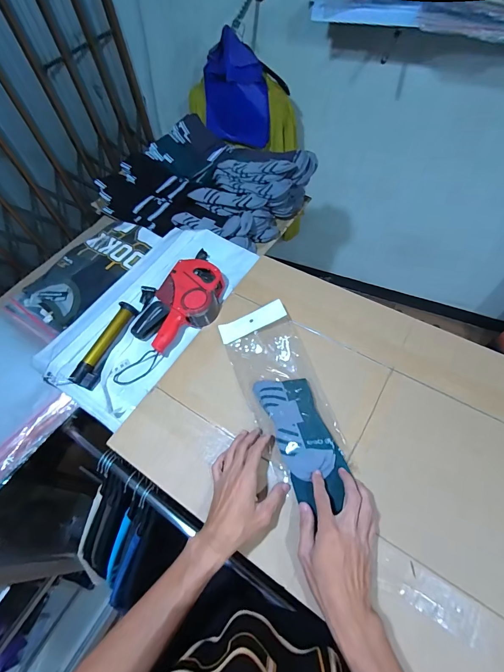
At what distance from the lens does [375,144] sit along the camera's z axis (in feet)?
4.725

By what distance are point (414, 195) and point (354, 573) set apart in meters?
1.594

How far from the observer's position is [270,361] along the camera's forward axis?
614 millimetres

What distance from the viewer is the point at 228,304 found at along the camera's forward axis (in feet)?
2.274

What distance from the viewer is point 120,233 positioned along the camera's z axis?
931mm

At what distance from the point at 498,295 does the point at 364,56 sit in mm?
1161

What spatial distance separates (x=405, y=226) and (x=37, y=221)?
5.955 feet

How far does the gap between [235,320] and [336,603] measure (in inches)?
18.17

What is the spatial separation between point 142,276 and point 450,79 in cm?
130.8

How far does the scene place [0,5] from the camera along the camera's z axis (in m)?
1.177

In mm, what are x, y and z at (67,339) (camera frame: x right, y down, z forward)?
(-386, 7, 686)

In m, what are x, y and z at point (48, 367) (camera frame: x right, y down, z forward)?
(-0.406, 0.064, 0.652)

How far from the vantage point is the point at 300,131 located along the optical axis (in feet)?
4.753

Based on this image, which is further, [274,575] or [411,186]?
[411,186]

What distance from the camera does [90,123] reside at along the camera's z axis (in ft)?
5.382

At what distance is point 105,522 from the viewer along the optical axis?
0.749 metres

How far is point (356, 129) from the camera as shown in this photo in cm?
142.7

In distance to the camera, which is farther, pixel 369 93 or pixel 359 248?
pixel 359 248

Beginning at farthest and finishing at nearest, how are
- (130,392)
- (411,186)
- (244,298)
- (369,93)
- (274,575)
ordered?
(411,186) → (369,93) → (244,298) → (130,392) → (274,575)

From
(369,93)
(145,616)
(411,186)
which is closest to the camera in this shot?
(145,616)

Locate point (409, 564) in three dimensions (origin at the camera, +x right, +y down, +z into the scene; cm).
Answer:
(21.7, 31.4, 44.9)

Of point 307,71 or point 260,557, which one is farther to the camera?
point 307,71

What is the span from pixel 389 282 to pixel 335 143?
0.748 metres
